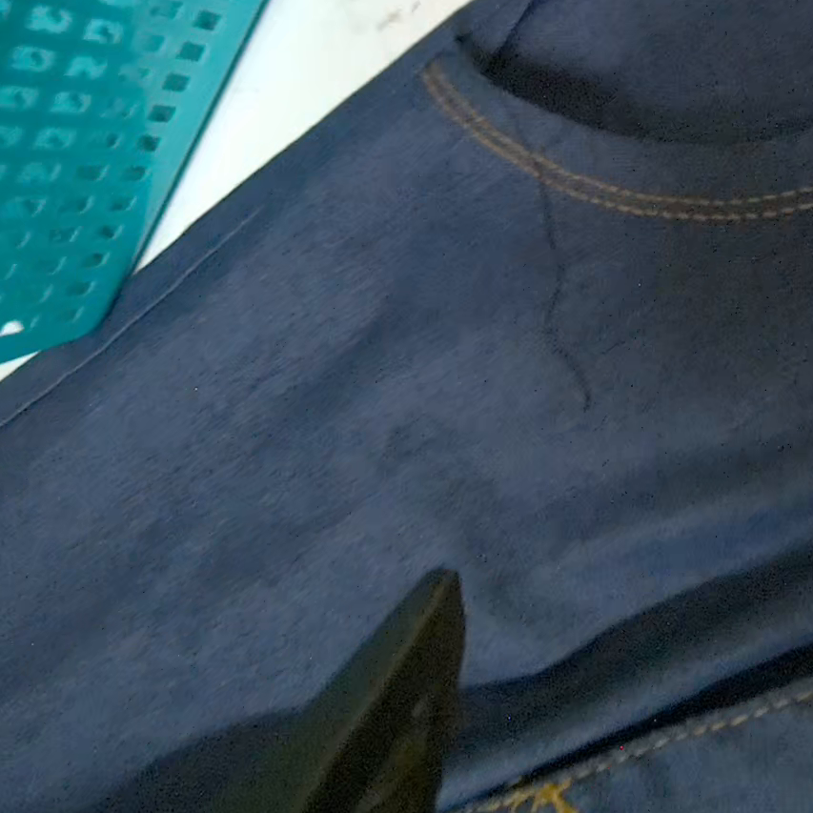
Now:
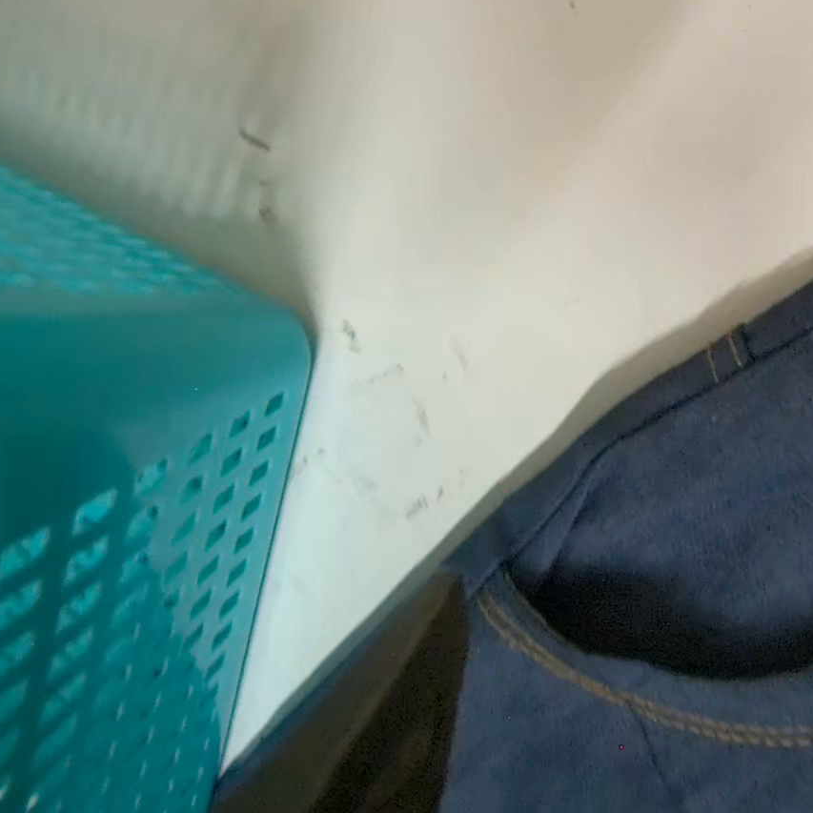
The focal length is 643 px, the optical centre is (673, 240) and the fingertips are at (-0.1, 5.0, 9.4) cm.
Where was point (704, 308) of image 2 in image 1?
out of view
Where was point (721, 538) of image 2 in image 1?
[672, 35]
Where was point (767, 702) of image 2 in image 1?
[675, 164]
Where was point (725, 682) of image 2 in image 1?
[638, 139]
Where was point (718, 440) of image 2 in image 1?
out of view
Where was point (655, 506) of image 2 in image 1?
out of view
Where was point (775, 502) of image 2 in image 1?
[732, 4]
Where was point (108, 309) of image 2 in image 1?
out of view
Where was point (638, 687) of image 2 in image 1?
[552, 146]
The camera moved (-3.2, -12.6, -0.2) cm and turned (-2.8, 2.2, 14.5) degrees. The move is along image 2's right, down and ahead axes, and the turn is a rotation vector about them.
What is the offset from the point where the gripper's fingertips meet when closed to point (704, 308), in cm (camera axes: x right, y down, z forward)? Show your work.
Match in image 1: out of view, so can't triangulate
Depth ≈ 16.9 cm
Right of the camera = (x − centre x) × depth ÷ focal length = (704 − 673) × 16.9 ÷ 643 = 0.8 cm
Down from the camera = (y − centre y) × depth ÷ focal length = (308 − 240) × 16.9 ÷ 643 = 1.8 cm
Offset = (right, down, depth) − fingertips = (0.8, 1.8, 16.9) − (-0.1, 5.0, 9.4) = (0.9, -3.2, 7.5) cm
If I closed now, would that point be between the fingertips? no
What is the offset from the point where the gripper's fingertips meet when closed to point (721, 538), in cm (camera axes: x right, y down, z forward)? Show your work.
Match in image 1: (672, 35)
Lens distortion: small
Without the rotation = (672, 35) rotated by (2.8, -2.2, -14.5) degrees = (591, 10)
Parallax in y = 10 − 538 = -528 px
Pixels from centre = 10 − 240 = -230 px
Depth = (focal length × move down − pixels from centre × move ahead) ÷ parallax = (643 × (-12.6) − (-230) × (-0.2)) ÷ (-528) = (-8101.8 − 46) ÷ (-528) = -8147.8 ÷ (-528) = 15.4 cm
Right of the camera ≈ 1.1 cm
Down from the camera ≈ 6.7 cm
Offset = (right, down, depth) − fingertips = (1.1, 6.7, 15.4) − (-0.1, 5.0, 9.4) = (1.2, 1.7, 6.0) cm
If I closed now, would that point be between the fingertips? no
